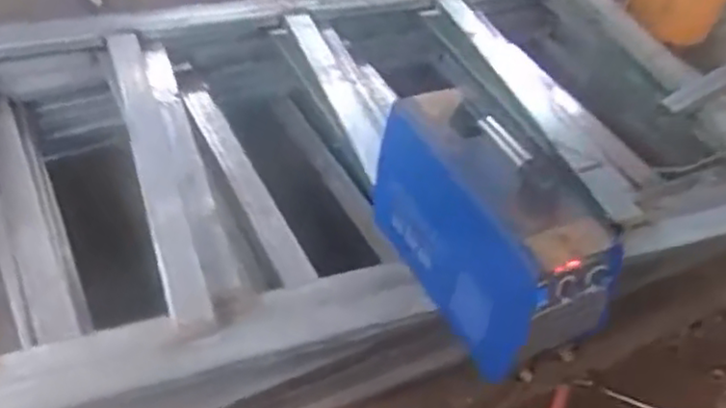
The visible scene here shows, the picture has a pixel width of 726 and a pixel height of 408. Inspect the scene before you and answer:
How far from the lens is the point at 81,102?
1426 mm

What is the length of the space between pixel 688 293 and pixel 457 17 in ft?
2.81

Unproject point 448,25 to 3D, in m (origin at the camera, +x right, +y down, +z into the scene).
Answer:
(0.206, -0.431, 1.720)

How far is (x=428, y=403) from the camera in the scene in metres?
1.39

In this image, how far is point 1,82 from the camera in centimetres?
148.2

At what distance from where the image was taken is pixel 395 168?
1019mm

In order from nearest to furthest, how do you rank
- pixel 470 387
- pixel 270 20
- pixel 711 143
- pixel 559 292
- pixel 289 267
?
pixel 559 292, pixel 289 267, pixel 470 387, pixel 270 20, pixel 711 143

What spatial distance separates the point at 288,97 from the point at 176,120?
35.9 centimetres

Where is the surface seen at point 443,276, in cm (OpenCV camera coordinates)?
(11.8, 10.7, 104.5)

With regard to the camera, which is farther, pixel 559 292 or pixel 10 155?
pixel 10 155

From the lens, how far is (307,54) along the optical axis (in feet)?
4.97

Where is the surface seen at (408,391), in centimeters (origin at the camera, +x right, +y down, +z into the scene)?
(9.0, 36.7, 139.7)

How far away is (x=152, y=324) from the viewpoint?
3.381 feet

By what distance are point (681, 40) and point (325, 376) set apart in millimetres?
2018

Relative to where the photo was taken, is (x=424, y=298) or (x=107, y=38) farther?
(x=107, y=38)

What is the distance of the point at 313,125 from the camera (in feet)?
5.27

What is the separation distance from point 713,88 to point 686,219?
391 mm

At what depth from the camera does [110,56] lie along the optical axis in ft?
4.60

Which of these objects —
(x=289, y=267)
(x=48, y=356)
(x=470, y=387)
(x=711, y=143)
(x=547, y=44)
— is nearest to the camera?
(x=48, y=356)

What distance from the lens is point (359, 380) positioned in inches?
47.04

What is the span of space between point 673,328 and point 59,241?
1.31 metres

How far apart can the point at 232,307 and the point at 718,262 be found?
3.813ft

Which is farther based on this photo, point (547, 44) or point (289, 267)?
point (547, 44)
